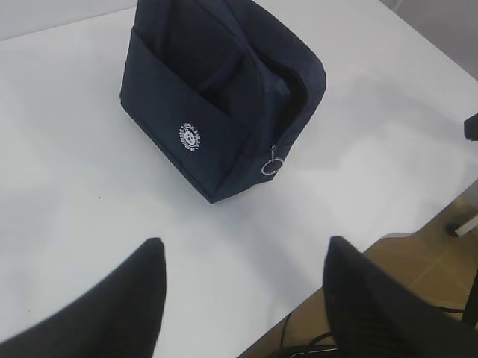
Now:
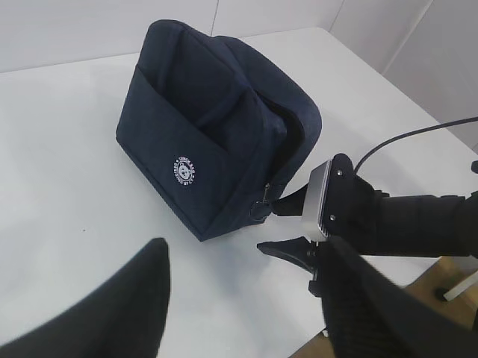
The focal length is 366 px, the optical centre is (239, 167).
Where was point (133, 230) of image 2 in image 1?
[145, 195]
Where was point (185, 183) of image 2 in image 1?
[192, 149]
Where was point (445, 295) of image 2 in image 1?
[456, 231]
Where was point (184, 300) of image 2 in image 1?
[198, 258]
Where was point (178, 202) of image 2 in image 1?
[187, 166]
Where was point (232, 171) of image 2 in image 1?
[236, 136]
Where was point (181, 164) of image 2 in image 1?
[186, 130]
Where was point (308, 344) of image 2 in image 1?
[317, 293]
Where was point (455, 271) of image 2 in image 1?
[467, 207]
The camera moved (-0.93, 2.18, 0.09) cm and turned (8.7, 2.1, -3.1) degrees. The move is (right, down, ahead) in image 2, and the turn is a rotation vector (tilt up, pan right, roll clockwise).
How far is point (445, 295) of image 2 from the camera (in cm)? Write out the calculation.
Match in image 1: (456, 231)
Lens distortion: small
With the camera's turn undone = (456, 231) rotated by (-8.7, -2.1, 3.1) degrees = (441, 300)
Disparity in y = 300 - 295 = 5 px, too small to triangulate
Estimated depth ≈ 140.1 cm
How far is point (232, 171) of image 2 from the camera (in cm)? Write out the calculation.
Match in image 1: (236, 136)
Lens distortion: small
With the camera's turn undone = (236, 136) rotated by (-8.7, -2.1, 3.1) degrees = (223, 191)
Disparity in y = 191 - 171 = 20 px
Pixels from centre = 191 - 167 = 24 px
Depth = (focal length · move down - pixels from centre · move ahead) / disparity = (366 · 2.18 - 24 · 0.09) / 20 = (797.88 - 2.16) / 20 = 795.72 / 20 = 39.8 cm
